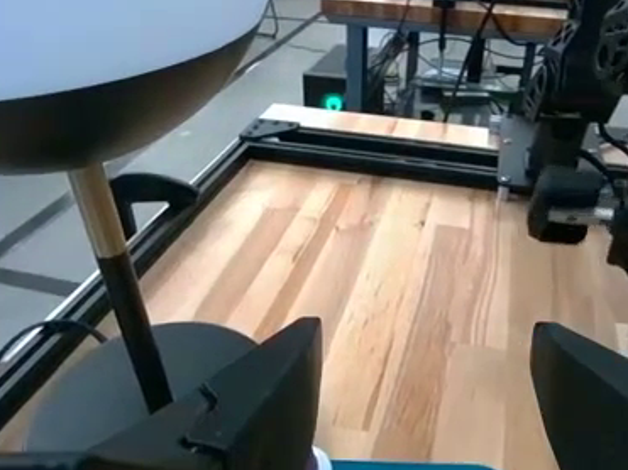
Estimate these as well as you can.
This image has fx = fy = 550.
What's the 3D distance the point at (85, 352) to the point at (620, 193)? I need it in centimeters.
Just about 38.8 centimeters.
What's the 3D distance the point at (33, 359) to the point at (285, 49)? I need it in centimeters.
Just about 417.2 centimeters.
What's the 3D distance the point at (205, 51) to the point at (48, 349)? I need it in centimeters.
Just about 31.1 centimeters.
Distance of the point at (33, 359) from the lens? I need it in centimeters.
It's roughly 40.6 centimeters from the lens.
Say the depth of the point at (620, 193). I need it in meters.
Depth: 0.322 meters.
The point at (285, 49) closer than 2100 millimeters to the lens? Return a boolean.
False
